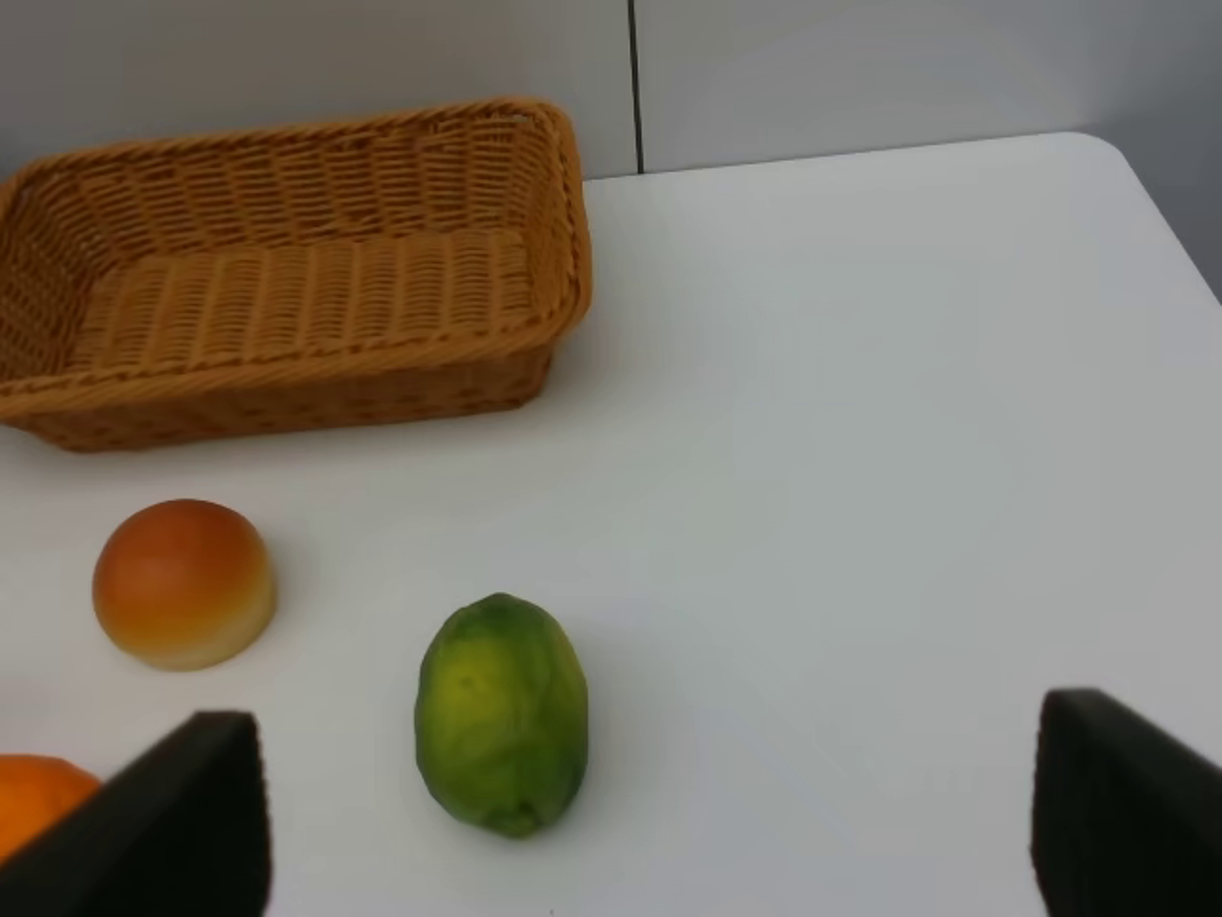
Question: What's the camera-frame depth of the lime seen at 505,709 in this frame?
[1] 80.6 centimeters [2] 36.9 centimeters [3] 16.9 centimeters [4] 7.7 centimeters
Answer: 2

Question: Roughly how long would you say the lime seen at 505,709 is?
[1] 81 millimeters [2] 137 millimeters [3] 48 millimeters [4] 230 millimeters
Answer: 1

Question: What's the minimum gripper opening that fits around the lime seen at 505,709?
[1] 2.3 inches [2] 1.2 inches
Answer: 1

